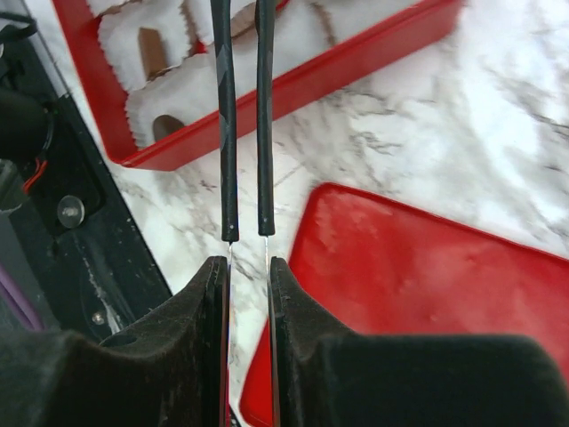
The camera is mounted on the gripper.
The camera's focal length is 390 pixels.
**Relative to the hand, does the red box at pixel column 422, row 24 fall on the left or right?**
right

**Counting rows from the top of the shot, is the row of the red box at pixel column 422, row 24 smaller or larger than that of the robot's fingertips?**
smaller

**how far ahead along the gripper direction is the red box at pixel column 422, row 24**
143 millimetres

